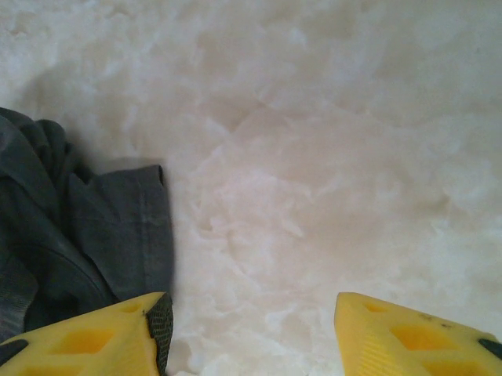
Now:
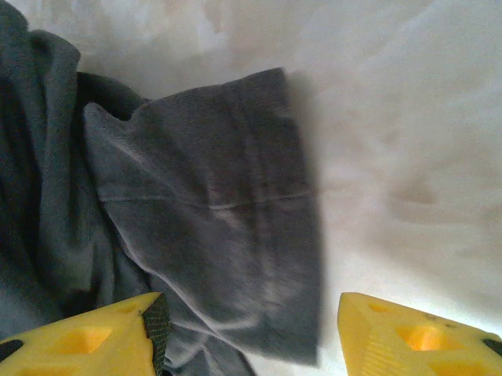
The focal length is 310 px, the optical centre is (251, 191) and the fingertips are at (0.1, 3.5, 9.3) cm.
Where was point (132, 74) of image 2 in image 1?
[90, 161]
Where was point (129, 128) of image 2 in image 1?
[88, 187]
